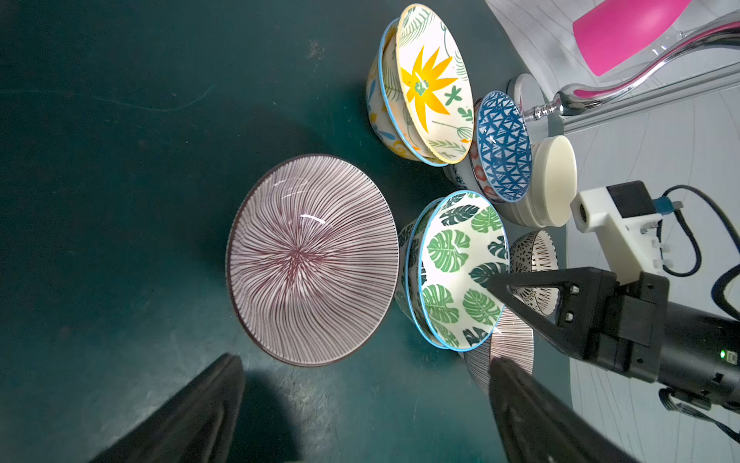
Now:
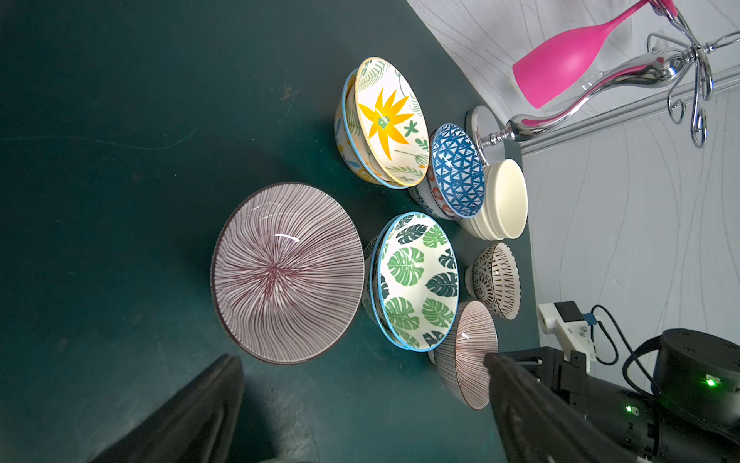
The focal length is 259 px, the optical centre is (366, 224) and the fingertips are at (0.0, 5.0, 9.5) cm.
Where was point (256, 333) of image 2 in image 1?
[277, 326]
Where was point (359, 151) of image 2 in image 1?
[396, 119]
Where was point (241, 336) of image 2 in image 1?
[260, 328]
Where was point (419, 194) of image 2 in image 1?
[457, 173]
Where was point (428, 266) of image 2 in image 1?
[474, 252]
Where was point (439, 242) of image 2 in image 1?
[491, 227]
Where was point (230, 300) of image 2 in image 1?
[248, 289]
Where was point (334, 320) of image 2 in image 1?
[363, 315]
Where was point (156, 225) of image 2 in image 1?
[166, 201]
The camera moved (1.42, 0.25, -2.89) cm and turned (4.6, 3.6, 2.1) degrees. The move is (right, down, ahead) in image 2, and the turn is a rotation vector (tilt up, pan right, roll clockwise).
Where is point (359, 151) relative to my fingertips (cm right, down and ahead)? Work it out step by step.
Same point in image 1: (396, 119)
Lens distortion: small
Without the rotation = (396, 119) rotated by (-4.6, -3.6, -2.1) degrees = (376, 142)
Parallax in x = 376 - 359 = 17 px
Pixels from centre = 376 - 366 = 10 px
Depth = (focal length · move right - pixels from centre · move ahead) / parallax = (259 · 1.42 - 10 · (-2.89)) / 17 = (367.78 - (-28.9)) / 17 = 396.68 / 17 = 23.3 cm
Right of the camera ≈ -0.7 cm
Down from the camera ≈ -6.2 cm
From the fingertips = (right, down, depth) - fingertips = (-0.7, -6.2, 23.3) - (0.0, 5.0, 9.5) = (-0.7, -11.2, 13.8) cm
If I closed now, would that point be between the fingertips? no
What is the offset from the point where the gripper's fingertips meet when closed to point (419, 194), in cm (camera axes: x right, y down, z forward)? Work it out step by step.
Same point in image 1: (457, 173)
Lens distortion: small
Without the rotation = (457, 173) rotated by (-4.6, -3.6, -2.1) degrees = (437, 192)
Parallax in x = 437 - 419 = 18 px
Pixels from centre = 437 - 366 = 71 px
Depth = (focal length · move right - pixels from centre · move ahead) / parallax = (259 · 1.42 - 71 · (-2.89)) / 18 = (367.78 - (-205.19)) / 18 = 572.97 / 18 = 31.8 cm
Right of the camera ≈ 6.5 cm
Down from the camera ≈ -3.5 cm
From the fingertips = (right, down, depth) - fingertips = (6.5, -3.5, 31.8) - (0.0, 5.0, 9.5) = (6.5, -8.5, 22.3) cm
If I closed now, would that point be between the fingertips? no
